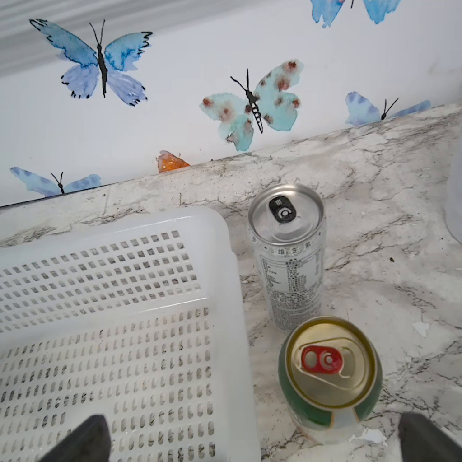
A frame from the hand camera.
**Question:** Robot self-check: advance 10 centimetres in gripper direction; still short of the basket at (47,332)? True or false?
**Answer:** true

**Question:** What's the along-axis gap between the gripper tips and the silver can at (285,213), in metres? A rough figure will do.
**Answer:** 0.14 metres.

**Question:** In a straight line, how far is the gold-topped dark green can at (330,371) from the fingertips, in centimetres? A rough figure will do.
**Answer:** 10 centimetres from the fingertips.

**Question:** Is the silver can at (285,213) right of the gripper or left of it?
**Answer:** The answer is right.

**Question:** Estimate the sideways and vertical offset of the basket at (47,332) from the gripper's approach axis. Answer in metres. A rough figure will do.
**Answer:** The alignment correction needed for the basket at (47,332) in the tool frame is 0.24 metres left and 0.14 metres down.

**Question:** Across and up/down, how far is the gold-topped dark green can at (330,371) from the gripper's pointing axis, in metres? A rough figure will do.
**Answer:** Move the gripper 0.05 metres right and 0.05 metres down.

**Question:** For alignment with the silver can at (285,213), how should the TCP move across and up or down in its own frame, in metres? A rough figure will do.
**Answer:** The sideways and vertical offset from the gripper's axis to the silver can at (285,213) is 0.03 metres right and 0.02 metres up.

